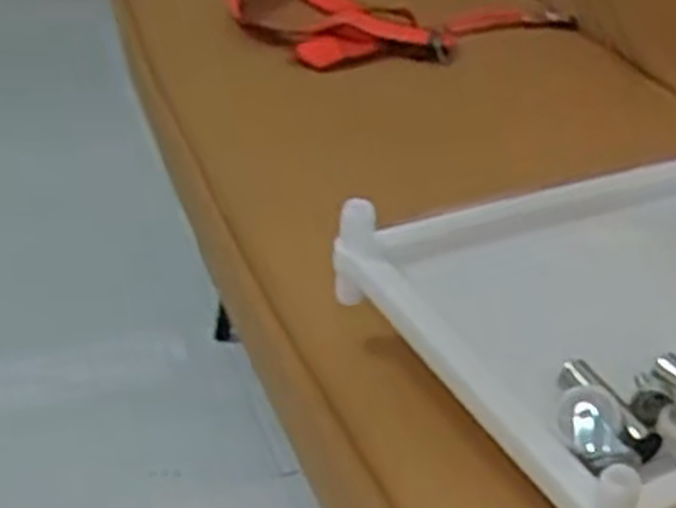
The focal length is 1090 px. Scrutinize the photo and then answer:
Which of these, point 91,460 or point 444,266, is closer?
point 444,266

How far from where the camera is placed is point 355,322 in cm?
78.9

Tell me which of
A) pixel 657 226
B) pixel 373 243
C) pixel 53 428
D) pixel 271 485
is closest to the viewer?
pixel 373 243

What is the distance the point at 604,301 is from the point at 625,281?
0.080 ft

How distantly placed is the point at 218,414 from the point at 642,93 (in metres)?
0.64

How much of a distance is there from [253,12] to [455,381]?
0.81 m

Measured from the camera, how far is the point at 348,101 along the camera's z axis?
1188mm

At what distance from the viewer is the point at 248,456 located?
1.25 metres

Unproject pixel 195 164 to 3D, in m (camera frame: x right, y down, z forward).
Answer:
(-0.134, -0.085, 1.097)

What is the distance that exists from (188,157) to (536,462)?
2.049 feet

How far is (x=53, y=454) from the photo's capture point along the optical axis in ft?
4.10

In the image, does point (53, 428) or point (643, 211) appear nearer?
point (643, 211)

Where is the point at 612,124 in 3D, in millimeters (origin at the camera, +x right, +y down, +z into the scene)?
(329, -156, 1293)

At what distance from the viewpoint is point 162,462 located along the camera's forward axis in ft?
4.09

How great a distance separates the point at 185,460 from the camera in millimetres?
1247

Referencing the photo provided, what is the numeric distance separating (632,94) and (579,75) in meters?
0.07

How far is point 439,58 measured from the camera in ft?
4.18

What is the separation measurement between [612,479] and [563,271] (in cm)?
28.1

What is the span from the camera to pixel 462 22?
129.9 centimetres

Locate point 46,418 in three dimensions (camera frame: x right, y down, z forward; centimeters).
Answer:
(-34.2, 19.7, 135.2)

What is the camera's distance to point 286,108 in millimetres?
1125

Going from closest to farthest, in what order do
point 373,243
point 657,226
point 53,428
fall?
point 373,243
point 657,226
point 53,428
